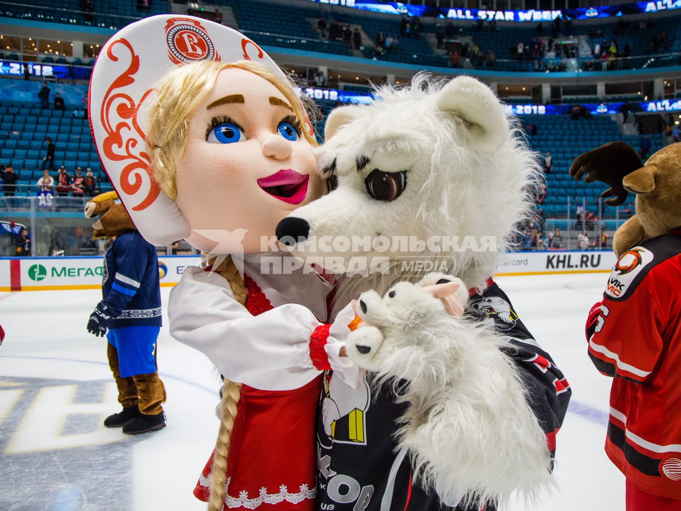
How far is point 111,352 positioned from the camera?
2842 millimetres

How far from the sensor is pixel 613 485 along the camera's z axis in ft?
6.71

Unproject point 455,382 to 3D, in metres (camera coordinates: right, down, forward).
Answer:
(0.17, 0.19, 0.69)

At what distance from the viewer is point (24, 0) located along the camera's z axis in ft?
49.9

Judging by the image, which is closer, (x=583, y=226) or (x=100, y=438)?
(x=100, y=438)

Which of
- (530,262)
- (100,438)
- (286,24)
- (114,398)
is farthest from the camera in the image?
(286,24)

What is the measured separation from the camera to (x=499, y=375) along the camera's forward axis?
2.27ft

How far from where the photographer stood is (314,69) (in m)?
18.6

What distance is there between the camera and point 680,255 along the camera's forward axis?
4.24ft

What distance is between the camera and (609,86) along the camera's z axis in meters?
20.8

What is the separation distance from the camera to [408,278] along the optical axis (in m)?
0.87

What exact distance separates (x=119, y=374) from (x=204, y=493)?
1885 mm

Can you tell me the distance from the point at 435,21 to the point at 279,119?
2422 centimetres

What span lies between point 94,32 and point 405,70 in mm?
11441

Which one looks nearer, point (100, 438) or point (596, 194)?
point (100, 438)

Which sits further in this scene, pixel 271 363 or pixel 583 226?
pixel 583 226

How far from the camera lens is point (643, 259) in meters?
1.32

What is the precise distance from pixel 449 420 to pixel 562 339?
4.42m

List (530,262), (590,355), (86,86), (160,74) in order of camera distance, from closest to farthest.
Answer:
(160,74) → (590,355) → (530,262) → (86,86)

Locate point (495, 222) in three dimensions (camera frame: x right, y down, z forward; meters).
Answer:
(0.29, -0.06, 0.88)

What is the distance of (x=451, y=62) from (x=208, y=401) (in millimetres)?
19685

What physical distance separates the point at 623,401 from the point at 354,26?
73.0ft

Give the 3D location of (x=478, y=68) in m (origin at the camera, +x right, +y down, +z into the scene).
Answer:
(5.90, -8.02, 19.97)
